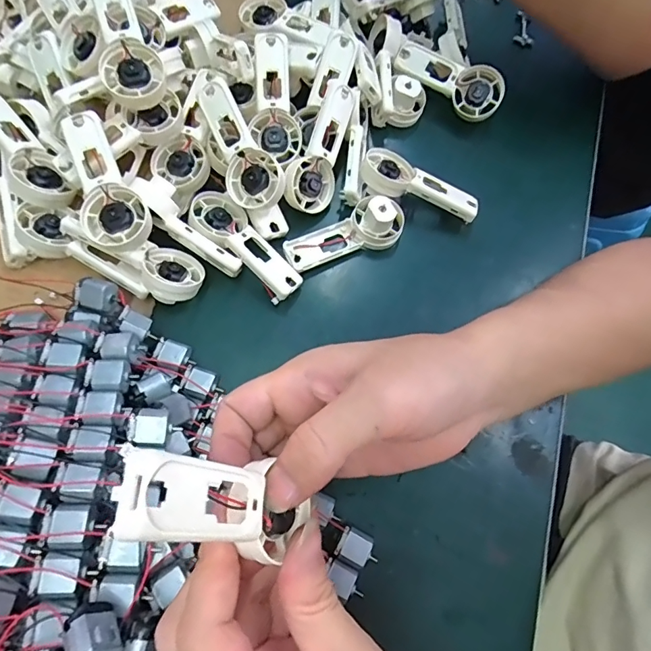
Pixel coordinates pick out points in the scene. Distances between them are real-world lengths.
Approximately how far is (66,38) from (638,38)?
41.1 cm

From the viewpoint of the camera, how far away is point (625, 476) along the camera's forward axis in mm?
391

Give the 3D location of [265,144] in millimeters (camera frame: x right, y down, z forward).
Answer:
(-44, -132, 330)

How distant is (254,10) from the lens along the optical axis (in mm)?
368

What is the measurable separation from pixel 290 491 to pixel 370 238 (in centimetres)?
21.3

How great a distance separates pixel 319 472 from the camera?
16.7 cm

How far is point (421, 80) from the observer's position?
0.37 m

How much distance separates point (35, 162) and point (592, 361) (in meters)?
0.37

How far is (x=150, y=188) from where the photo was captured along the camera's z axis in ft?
0.98

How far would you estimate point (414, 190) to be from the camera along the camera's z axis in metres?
0.34

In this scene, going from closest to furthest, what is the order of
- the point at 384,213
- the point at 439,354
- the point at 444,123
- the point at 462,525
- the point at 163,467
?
the point at 163,467 → the point at 439,354 → the point at 462,525 → the point at 384,213 → the point at 444,123

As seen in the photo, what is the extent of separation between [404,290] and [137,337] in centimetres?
20.0

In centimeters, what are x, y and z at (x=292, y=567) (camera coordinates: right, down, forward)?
(-1.3, 9.1, 17.0)

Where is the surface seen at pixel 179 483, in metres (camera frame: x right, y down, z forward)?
(-0.044, 0.047, 0.134)

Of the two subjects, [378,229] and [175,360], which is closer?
[175,360]

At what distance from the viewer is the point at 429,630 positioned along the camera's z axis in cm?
26.5

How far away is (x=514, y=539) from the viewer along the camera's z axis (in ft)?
0.94

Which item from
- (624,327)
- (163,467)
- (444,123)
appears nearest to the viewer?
(163,467)

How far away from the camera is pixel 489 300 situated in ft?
1.16

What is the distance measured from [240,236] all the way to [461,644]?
0.29m

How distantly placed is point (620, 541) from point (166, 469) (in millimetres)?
369

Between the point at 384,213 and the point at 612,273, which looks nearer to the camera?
the point at 612,273

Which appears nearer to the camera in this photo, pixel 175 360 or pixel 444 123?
pixel 175 360
